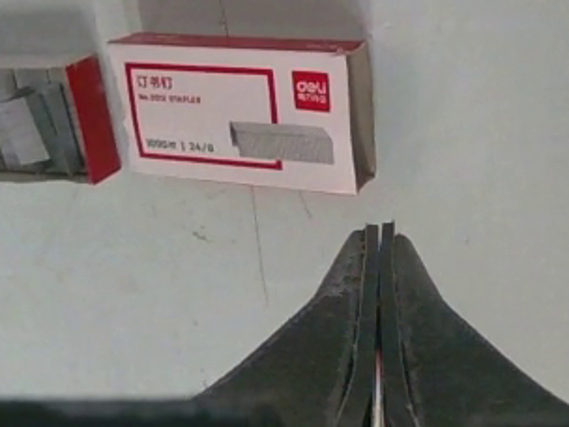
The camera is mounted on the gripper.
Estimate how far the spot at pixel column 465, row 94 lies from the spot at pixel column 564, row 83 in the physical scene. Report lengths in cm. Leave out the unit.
2.4
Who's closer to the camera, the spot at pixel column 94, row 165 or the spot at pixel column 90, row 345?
spot at pixel column 94, row 165
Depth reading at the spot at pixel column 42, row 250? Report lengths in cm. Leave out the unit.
28.3
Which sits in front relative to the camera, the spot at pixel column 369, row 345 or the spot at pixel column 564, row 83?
spot at pixel column 369, row 345
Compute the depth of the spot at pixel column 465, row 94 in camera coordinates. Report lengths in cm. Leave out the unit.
19.4
